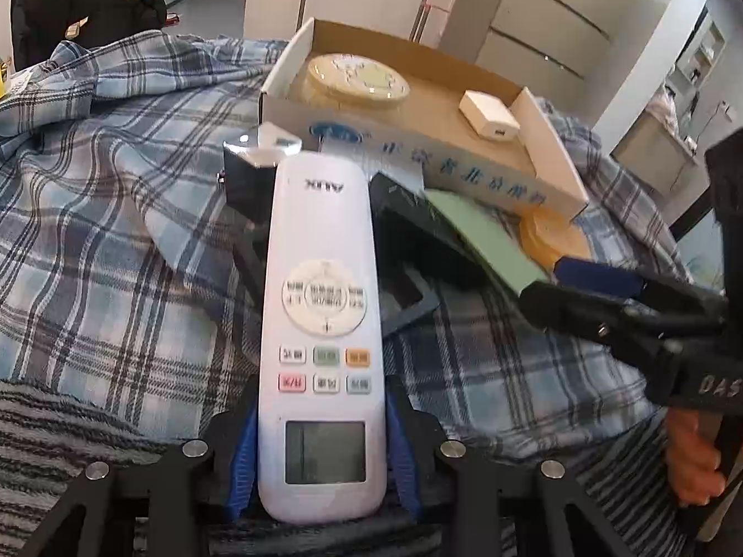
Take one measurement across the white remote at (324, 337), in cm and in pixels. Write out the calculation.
Actual span ≈ 3.9 cm
Edge pixels: (262, 337), (381, 337)
Span in the image = 381 - 262 = 119 px
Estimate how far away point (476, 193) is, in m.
0.209
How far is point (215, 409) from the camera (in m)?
0.125
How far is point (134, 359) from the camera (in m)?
0.127
